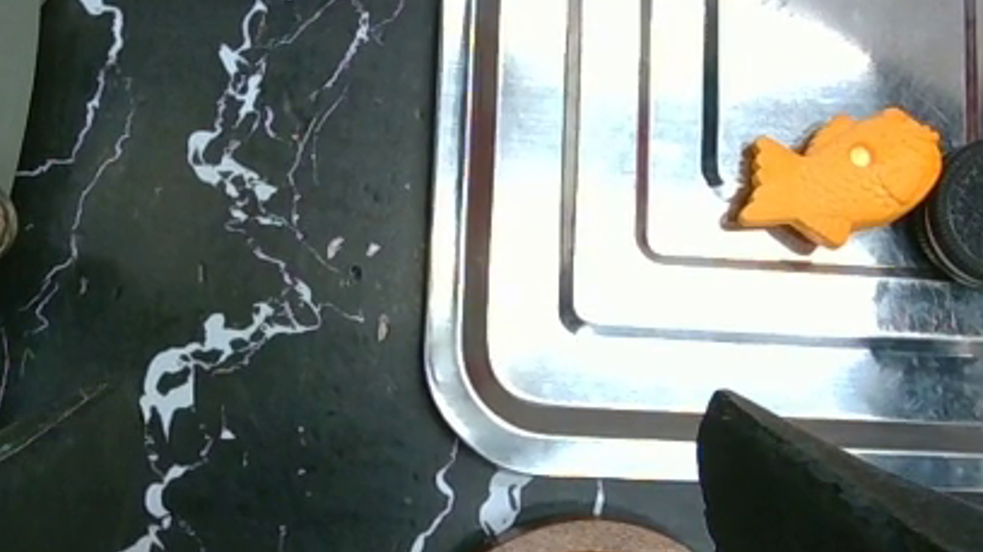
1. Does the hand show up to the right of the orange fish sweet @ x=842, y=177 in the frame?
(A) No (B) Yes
(A)
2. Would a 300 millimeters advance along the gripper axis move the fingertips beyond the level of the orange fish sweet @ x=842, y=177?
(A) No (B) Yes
(B)
